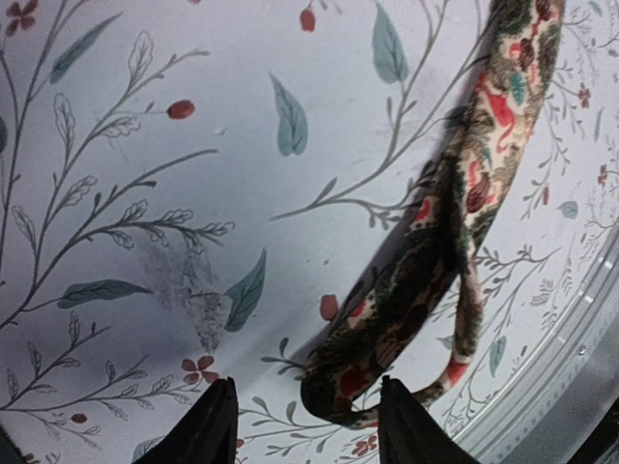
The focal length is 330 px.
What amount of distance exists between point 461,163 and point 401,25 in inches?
2.21

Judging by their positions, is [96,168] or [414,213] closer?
[96,168]

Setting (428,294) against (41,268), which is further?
(428,294)

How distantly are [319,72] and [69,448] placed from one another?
18.9cm

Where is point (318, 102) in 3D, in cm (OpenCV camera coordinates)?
(0.4, -4.0, 10.0)

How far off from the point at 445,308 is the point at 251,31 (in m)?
0.136

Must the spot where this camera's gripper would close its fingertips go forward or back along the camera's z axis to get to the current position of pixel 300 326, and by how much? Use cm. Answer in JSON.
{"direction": "forward", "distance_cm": 2.4}

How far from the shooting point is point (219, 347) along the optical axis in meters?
0.110

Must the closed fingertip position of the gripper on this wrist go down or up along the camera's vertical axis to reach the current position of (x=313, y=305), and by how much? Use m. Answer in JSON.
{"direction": "up", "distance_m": 0.023}

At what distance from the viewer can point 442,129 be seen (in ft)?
0.381

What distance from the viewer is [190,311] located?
0.104 m

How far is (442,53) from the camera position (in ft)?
0.356

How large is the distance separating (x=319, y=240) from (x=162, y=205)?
53 millimetres

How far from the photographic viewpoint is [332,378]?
0.402 ft

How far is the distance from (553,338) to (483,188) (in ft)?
0.544

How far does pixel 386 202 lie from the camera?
0.381 ft

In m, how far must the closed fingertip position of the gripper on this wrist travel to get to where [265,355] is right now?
0.028

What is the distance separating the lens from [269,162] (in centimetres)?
10.0

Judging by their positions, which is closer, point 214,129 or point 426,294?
point 214,129

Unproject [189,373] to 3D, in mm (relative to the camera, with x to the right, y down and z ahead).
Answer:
(-44, 54, 109)

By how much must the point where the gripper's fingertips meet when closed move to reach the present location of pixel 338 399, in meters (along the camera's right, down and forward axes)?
(0.013, 0.019, 0.028)

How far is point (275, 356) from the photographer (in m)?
0.118

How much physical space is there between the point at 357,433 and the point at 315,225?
113 millimetres

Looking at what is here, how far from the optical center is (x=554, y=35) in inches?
4.46

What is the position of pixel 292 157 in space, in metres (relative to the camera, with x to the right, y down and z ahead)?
(-0.004, -0.022, 0.102)
